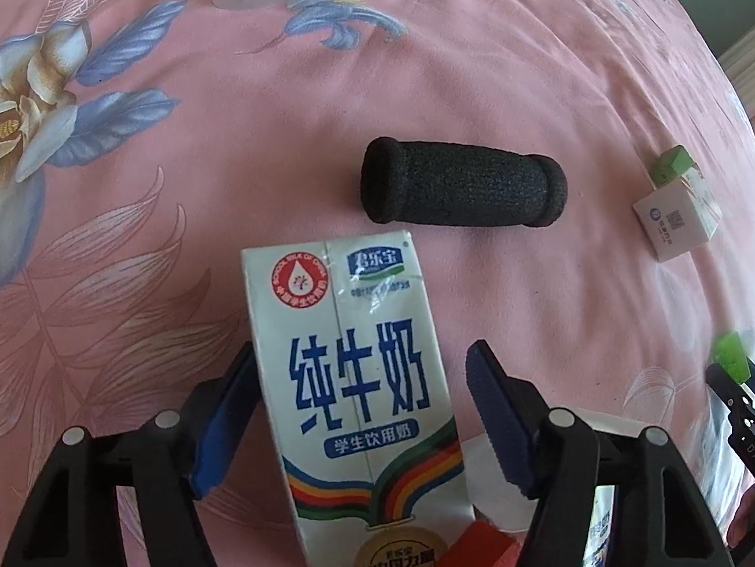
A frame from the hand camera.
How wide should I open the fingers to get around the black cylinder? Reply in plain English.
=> 0.030 metres
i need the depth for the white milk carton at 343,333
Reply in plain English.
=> 0.084 metres from the camera.
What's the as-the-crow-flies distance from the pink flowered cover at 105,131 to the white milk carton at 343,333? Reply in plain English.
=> I'd say 0.139 metres.
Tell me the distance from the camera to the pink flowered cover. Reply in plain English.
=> Roughly 0.119 metres.
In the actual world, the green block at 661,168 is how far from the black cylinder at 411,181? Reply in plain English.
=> 0.237 metres or so.
